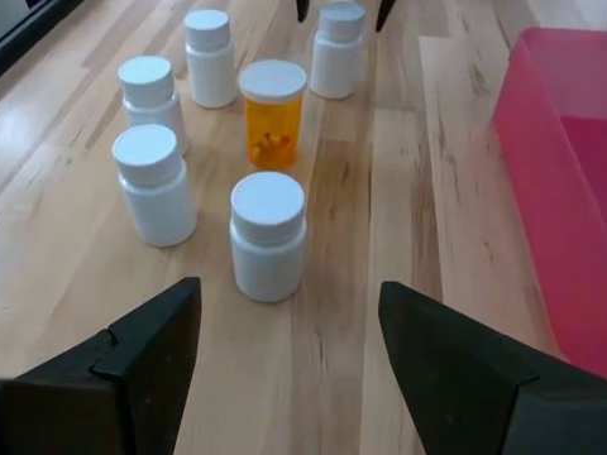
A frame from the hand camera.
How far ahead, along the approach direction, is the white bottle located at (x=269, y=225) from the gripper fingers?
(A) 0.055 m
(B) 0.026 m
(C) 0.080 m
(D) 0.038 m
(C)
